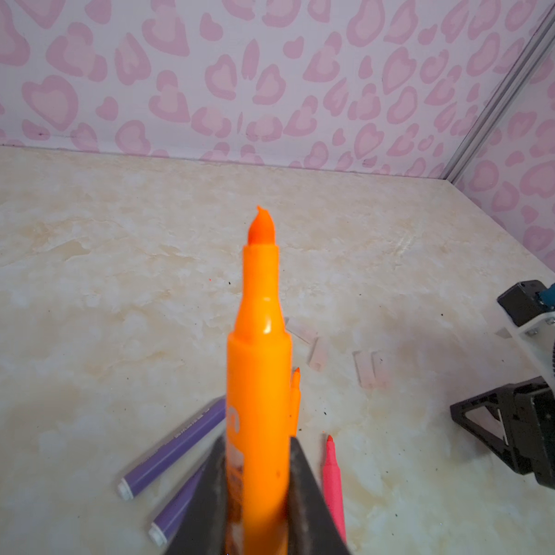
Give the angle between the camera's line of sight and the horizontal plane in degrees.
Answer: ~42 deg
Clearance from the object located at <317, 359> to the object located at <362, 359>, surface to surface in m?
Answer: ~0.033 metres
